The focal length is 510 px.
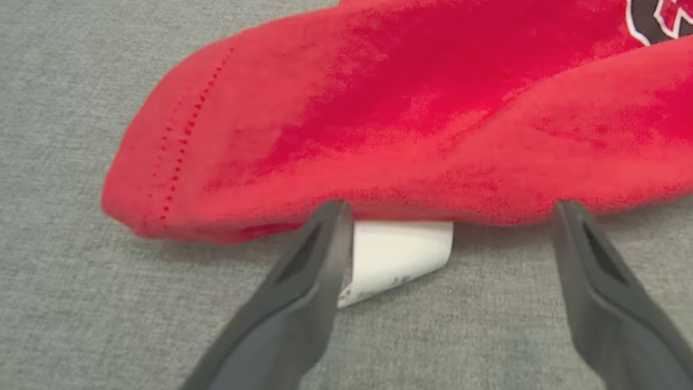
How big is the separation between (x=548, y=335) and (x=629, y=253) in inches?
1.46

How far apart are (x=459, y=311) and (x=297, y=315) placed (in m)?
0.07

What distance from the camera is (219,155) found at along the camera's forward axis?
0.14 metres

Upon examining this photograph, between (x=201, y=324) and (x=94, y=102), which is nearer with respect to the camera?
(x=201, y=324)

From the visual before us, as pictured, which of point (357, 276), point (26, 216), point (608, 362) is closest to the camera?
point (608, 362)

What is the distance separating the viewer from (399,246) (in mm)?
131

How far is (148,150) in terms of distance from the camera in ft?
0.45

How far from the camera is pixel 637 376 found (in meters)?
0.06

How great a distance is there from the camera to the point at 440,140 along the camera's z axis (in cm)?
15.2

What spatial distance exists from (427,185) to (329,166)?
2.9 centimetres

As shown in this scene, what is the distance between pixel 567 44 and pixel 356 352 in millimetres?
125

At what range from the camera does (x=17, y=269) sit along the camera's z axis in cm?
15.0

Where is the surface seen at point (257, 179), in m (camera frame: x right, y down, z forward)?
(-0.022, -0.004, 0.138)

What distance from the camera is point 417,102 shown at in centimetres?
15.4

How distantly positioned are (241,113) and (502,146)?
0.230ft

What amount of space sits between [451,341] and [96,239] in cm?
10.2

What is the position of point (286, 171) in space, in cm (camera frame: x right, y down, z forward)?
(-1.5, -0.6, 14.0)

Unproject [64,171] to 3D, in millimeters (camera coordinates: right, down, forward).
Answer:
(-85, -7, 170)

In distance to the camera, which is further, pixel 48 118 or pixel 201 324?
pixel 48 118

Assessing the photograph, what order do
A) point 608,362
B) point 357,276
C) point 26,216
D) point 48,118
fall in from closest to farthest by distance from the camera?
point 608,362 → point 357,276 → point 26,216 → point 48,118

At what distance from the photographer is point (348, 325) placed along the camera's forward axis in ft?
0.44

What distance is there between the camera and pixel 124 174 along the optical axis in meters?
0.14

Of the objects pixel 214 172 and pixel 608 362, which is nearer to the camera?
pixel 608 362
